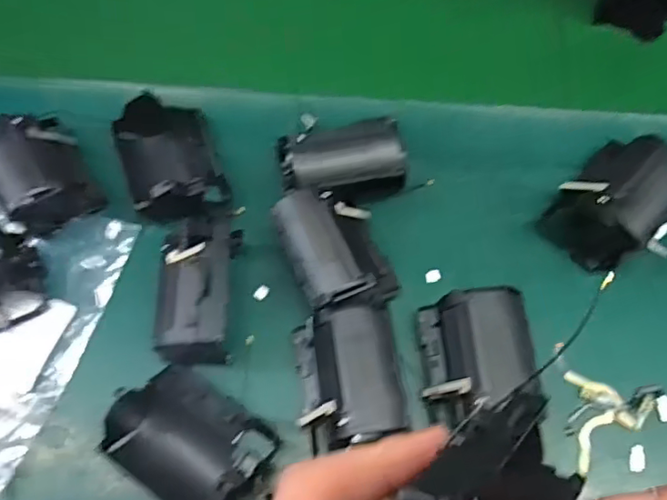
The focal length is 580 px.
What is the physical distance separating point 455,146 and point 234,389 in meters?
0.191

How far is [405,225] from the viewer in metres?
0.341

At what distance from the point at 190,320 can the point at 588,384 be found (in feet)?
0.661

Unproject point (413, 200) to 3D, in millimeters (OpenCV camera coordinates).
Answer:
(47, -29, 345)

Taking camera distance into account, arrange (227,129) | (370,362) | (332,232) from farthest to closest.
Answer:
(227,129) → (332,232) → (370,362)

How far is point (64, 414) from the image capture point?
0.303 metres

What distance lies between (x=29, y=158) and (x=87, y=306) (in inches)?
3.46

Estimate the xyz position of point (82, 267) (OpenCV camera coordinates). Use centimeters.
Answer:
(-14.4, 1.0, 33.4)

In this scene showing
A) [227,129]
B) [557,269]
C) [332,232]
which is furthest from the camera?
[227,129]

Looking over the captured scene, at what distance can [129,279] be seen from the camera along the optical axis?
1.093ft

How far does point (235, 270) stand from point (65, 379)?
106 millimetres

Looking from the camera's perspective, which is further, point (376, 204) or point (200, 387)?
point (376, 204)

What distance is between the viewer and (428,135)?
352mm

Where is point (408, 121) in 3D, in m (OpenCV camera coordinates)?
(0.045, -0.078, 0.353)

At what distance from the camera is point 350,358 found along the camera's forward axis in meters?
0.268

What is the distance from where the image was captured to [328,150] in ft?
1.031

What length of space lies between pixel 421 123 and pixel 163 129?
16.3 cm

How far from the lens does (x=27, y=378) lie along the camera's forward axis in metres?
0.306

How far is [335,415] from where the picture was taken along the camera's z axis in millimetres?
263

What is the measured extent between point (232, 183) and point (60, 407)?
0.509 ft

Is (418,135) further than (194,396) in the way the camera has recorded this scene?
Yes

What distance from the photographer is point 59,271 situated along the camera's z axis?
0.334 metres

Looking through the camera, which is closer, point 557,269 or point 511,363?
point 511,363
